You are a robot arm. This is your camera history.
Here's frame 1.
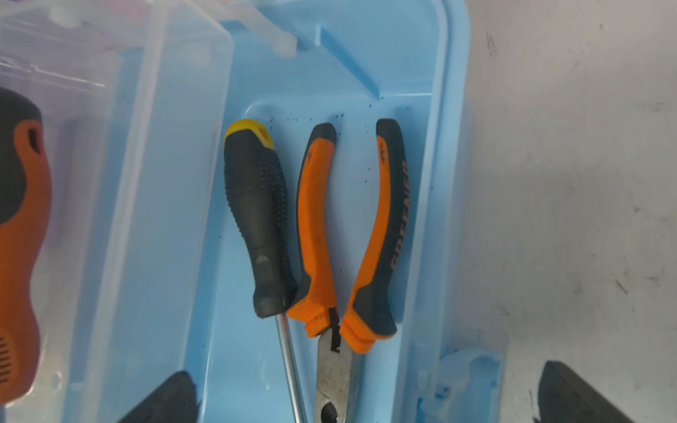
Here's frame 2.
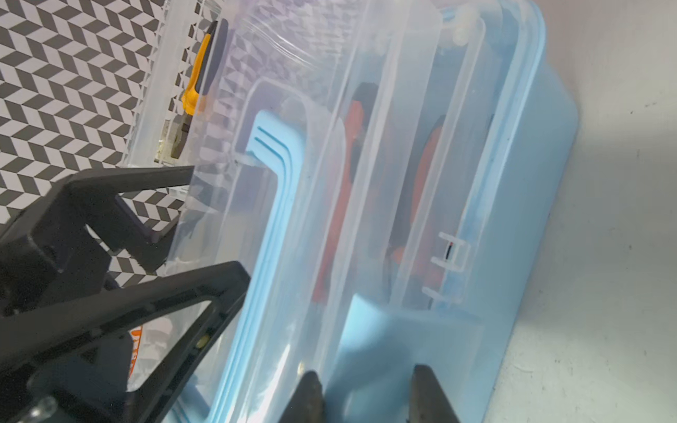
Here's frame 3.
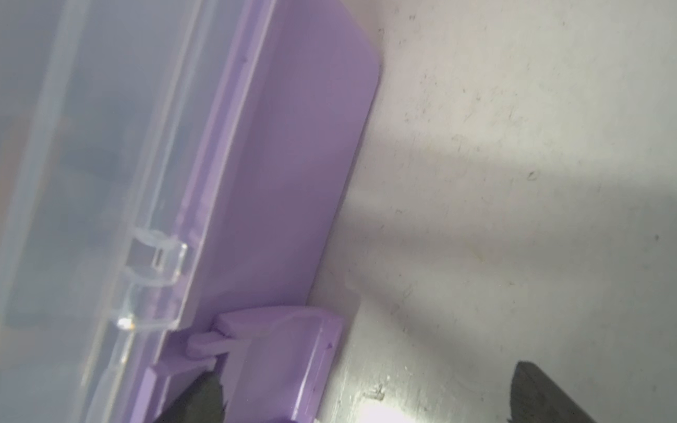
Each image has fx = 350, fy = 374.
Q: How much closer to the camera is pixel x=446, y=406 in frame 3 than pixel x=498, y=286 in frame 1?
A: 26 millimeters
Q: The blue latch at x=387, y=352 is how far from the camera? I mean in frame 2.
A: 89 millimeters
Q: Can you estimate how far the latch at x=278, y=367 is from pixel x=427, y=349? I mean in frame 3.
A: 52 millimeters
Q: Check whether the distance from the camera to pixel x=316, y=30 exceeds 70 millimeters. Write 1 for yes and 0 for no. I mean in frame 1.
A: 1
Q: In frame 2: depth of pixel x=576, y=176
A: 165 millimeters
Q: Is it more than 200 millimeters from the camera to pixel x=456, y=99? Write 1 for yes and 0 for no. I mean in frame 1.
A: 0
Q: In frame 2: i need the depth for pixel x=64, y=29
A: 575 millimeters
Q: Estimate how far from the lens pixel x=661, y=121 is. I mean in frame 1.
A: 132 millimeters
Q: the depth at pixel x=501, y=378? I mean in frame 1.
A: 146 millimeters
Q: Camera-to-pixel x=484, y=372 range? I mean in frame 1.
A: 146 millimeters
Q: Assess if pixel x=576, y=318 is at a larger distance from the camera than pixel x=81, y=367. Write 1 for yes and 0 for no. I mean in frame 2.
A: 1
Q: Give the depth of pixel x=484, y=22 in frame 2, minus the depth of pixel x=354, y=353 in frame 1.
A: -56 millimeters
